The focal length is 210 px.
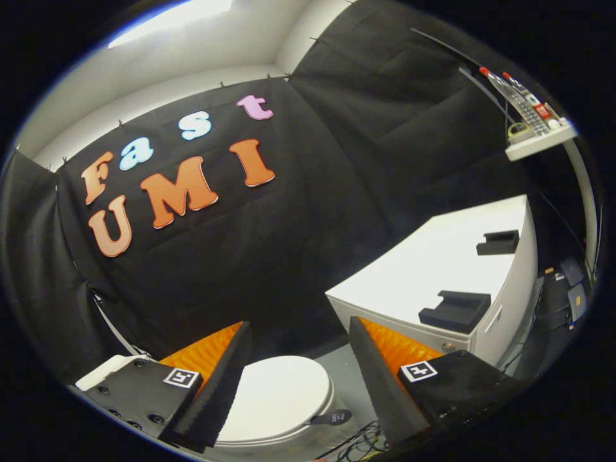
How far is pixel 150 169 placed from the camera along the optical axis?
37.55 inches

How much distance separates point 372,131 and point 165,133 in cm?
130.9

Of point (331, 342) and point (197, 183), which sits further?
point (331, 342)

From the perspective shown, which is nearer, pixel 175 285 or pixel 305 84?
pixel 175 285

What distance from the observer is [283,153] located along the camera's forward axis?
46.96 inches

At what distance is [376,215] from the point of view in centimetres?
128.8

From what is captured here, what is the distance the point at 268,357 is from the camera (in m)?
1.132

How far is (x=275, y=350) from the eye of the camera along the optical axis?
114.3 centimetres

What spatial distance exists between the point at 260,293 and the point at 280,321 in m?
0.243

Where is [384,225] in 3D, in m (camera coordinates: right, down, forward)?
(0.495, -0.044, 1.297)

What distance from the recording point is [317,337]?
3.981 ft

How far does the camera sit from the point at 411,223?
1.170 metres

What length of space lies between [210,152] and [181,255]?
702 millimetres

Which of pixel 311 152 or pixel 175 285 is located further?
pixel 311 152

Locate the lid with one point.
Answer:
[280,394]

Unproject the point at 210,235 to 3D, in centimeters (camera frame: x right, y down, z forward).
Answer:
(-52.2, 2.6, 104.1)

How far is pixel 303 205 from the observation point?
119.9 cm

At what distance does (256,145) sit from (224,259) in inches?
31.10
